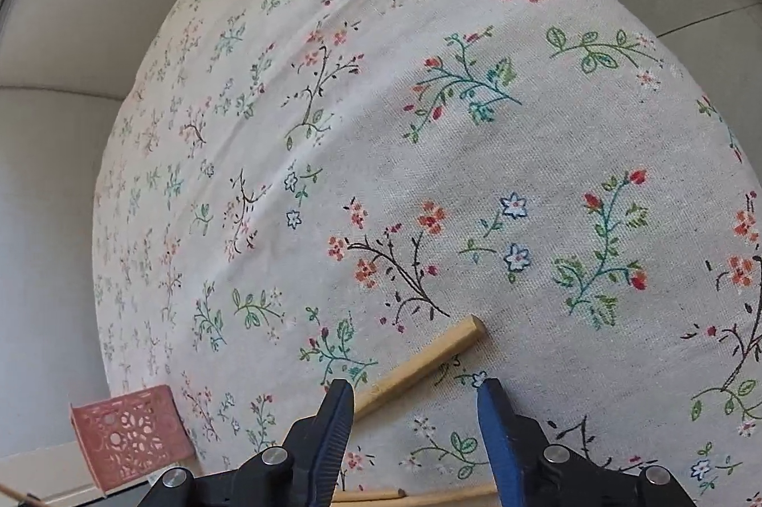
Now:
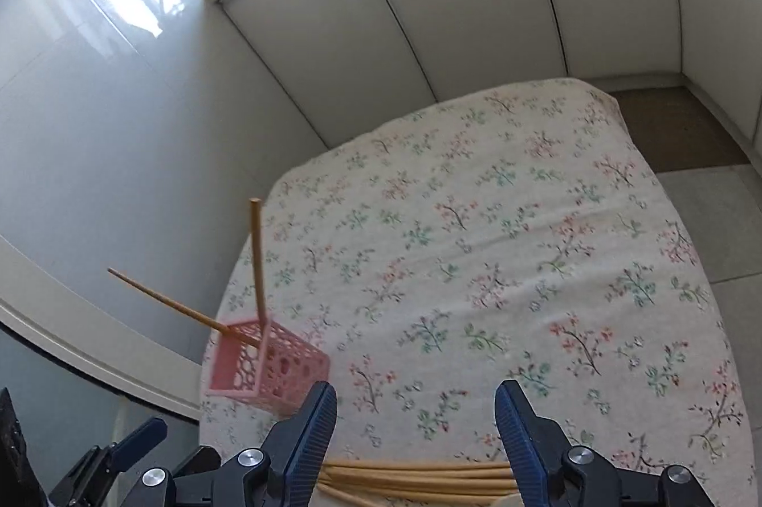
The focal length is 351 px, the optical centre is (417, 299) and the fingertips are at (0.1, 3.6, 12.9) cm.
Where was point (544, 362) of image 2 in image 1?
[340, 319]
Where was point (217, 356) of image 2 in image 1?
[85, 448]
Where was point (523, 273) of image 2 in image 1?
[270, 165]
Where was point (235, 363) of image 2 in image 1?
[101, 445]
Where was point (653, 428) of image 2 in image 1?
[604, 402]
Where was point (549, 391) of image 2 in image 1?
[367, 372]
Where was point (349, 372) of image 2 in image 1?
[184, 398]
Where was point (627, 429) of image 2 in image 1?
[545, 416]
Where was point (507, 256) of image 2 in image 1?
[249, 149]
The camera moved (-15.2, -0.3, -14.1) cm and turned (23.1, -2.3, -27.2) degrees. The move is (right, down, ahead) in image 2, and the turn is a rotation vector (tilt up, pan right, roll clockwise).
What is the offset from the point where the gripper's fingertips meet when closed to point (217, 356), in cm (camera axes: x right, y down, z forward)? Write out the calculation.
Match in image 1: (85, 448)
Lens distortion: too large to triangulate
Depth ≈ 30.0 cm
Right of the camera ≈ -19.6 cm
Down from the camera ≈ 5.6 cm
From the fingertips = (right, down, depth) − fingertips = (-19.6, 5.6, 30.0) − (0.1, 3.6, 12.9) = (-19.7, 2.0, 17.1) cm
Between the fingers? no
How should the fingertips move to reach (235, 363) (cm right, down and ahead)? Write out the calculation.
Match in image 1: (101, 445)
Lens distortion: too large to triangulate
Depth ≈ 31.8 cm
Right of the camera ≈ -18.6 cm
Down from the camera ≈ 6.5 cm
From the fingertips = (right, down, depth) − fingertips = (-18.6, 6.5, 31.8) − (0.1, 3.6, 12.9) = (-18.7, 2.9, 18.9) cm
Between the fingers? no
